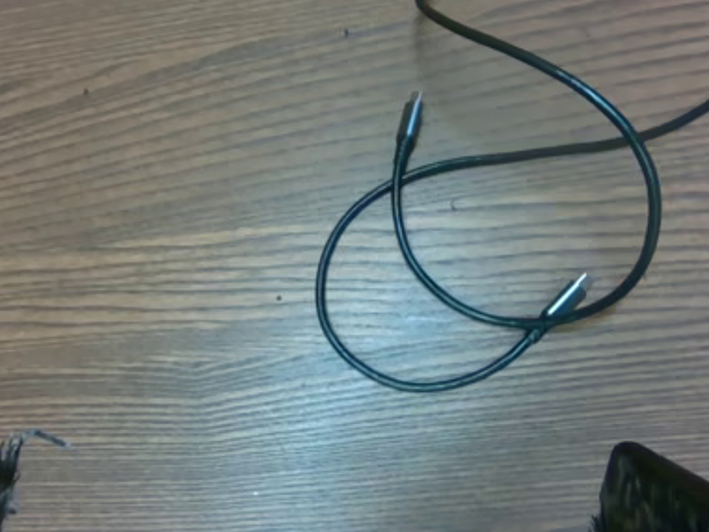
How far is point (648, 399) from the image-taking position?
30.3 centimetres

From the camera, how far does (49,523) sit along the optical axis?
31.6 centimetres

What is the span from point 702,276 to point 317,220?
19.9cm

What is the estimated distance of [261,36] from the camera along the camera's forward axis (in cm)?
37.0

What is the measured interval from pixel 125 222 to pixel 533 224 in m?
0.232

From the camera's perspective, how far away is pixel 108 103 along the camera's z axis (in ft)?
1.214

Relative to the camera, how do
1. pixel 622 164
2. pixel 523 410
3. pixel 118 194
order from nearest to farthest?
pixel 523 410 < pixel 622 164 < pixel 118 194

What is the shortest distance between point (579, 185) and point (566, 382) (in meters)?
0.104

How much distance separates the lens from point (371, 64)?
1.175 ft

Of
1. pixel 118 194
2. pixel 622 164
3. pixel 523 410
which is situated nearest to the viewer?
pixel 523 410

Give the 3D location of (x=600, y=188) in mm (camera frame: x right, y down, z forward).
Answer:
(130, -41, 328)

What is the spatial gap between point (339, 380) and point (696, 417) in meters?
0.172

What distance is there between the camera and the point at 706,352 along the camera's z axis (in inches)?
12.01

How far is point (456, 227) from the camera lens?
13.03 inches

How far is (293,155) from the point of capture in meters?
0.350

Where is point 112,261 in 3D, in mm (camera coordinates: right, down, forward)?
(-142, -3, 346)

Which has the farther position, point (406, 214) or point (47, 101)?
point (47, 101)

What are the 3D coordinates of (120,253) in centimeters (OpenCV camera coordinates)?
(-13.8, -0.7, 34.7)

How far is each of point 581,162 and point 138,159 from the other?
0.255 m

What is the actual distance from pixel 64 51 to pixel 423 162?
0.816 ft

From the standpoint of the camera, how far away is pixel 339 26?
366 mm

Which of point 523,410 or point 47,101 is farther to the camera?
point 47,101

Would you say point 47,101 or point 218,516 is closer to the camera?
point 218,516
